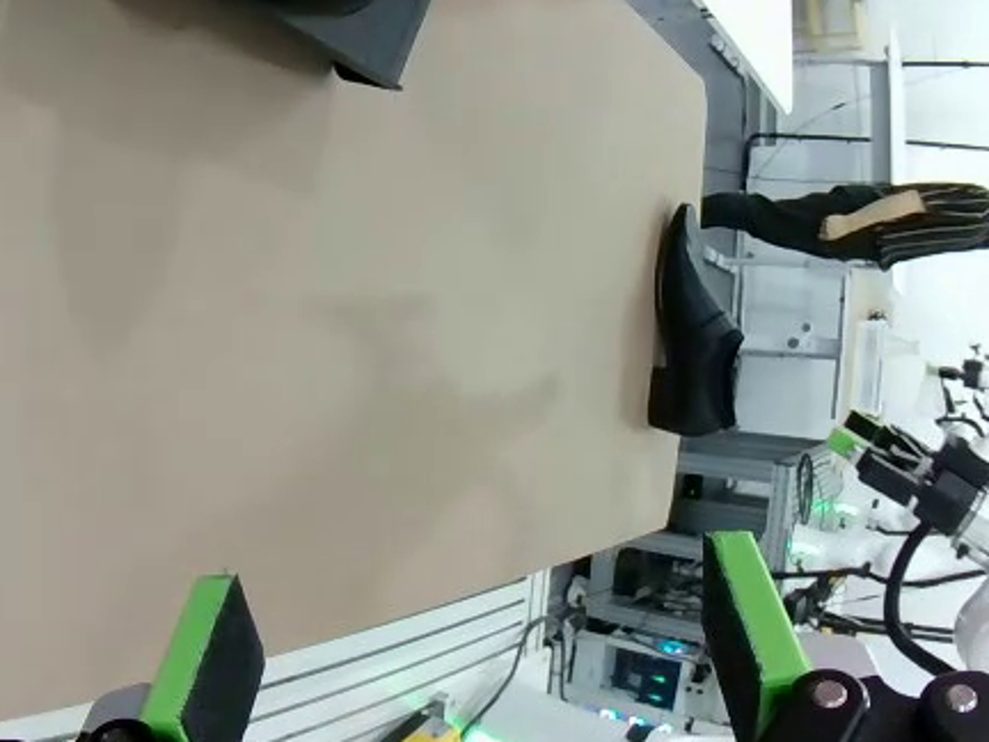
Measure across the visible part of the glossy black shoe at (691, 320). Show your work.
Physical span ≈ 8.9 cm
Endpoints: (658, 318), (733, 323)
Span in pixels = √((733 − 658)² + (323 − 318)²) = 75 px
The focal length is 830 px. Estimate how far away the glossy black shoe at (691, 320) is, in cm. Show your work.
Depth = focal length × physical span / span in pixels = 830 × 8.9 / 75 = 98.5 cm
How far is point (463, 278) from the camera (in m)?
0.64
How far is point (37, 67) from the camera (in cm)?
34.0
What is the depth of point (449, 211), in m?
0.61
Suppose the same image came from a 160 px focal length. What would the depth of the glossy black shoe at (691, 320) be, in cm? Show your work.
Depth = focal length × physical span / span in pixels = 160 × 8.9 / 75 = 19.0 cm
